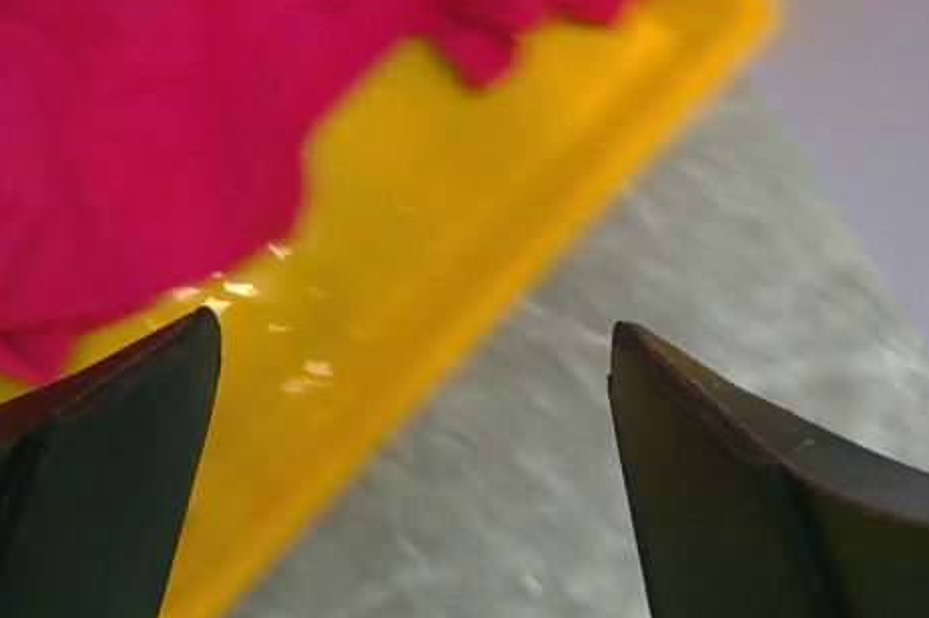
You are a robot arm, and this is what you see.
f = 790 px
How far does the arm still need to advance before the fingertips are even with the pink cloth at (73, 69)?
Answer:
Approximately 14 centimeters.
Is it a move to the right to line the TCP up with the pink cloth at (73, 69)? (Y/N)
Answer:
N
